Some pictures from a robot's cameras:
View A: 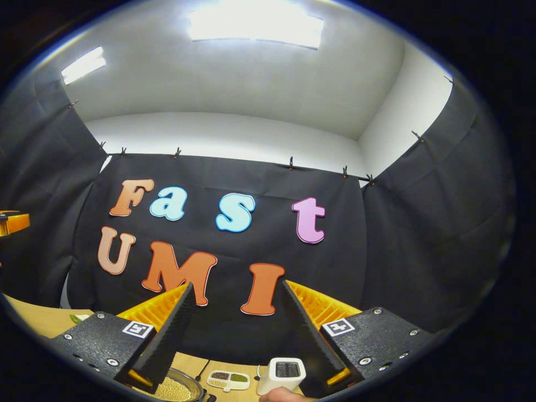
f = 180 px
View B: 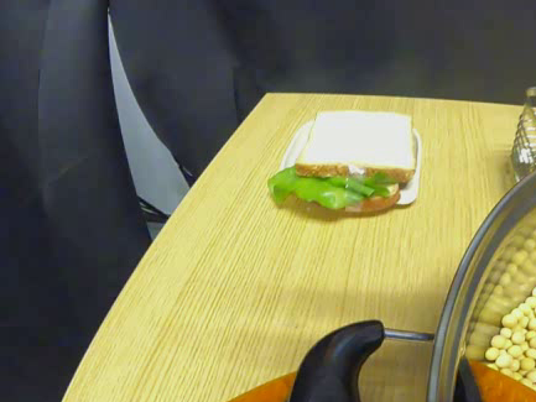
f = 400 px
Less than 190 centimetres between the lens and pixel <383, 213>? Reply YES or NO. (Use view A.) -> YES.
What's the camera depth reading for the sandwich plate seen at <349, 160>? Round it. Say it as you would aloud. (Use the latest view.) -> Twenty-six centimetres.
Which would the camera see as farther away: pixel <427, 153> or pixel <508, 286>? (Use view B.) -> Pixel <427, 153>.
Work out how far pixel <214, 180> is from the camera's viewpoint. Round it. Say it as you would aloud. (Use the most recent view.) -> Thirty-five centimetres.
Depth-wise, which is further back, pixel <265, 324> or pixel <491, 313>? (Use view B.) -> Pixel <265, 324>.
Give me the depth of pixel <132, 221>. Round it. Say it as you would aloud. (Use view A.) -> Seventy-seven centimetres.
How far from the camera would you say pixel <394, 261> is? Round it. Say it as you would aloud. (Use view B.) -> Twenty-four centimetres.
